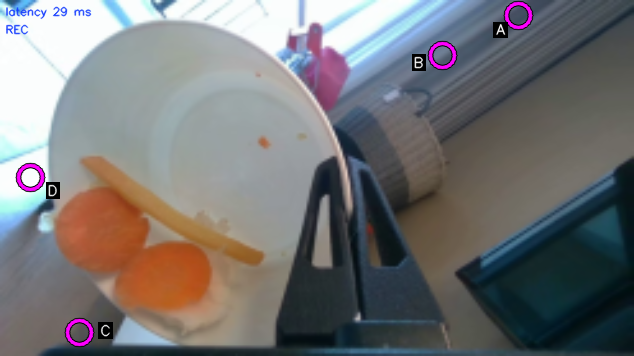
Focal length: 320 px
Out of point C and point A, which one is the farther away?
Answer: Point A lies farther out.
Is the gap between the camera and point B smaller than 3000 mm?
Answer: Yep
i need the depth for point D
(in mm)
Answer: Looks like 990 mm.
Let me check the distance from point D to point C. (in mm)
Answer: Best guess: 517 mm.
